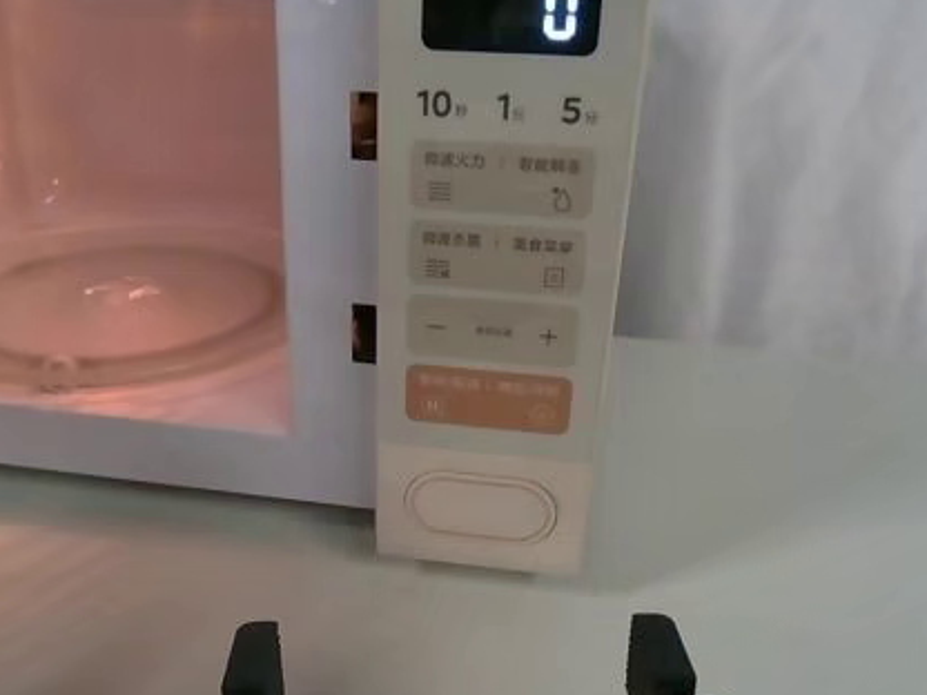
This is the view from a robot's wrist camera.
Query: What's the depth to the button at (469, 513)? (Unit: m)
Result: 0.33
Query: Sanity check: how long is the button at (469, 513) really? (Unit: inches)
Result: 2
